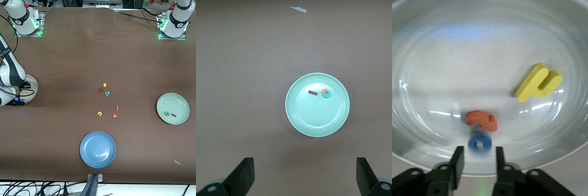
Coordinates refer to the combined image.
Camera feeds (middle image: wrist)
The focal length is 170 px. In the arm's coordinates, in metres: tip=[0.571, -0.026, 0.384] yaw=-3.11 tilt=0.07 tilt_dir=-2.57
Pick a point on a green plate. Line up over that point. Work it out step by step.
Green plate: at (306, 116)
Going straight down, the gripper lands at: (306, 109)
Offset right in the picture ≈ -0.001 m
Offset up in the picture ≈ -0.022 m
Picture right, in the arm's axes = (cos(yaw), sin(yaw)) = (cos(-3.11), sin(-3.11)) = (-1.000, -0.032)
Picture up, in the arm's axes = (-sin(yaw), cos(yaw)) = (0.032, -1.000)
Move = offset right · picture right + offset up · picture up = -0.001 · (-1.000, -0.032) + (-0.022) · (0.032, -1.000) = (0.000, 0.022) m
Goal = tip + move = (0.571, -0.026) + (0.000, 0.022) = (0.571, -0.004) m
Length of the move = √(0.000² + 0.022²) = 0.022 m
Already lined up (within 0.02 m)? 0.022 ≥ 0.02, so no
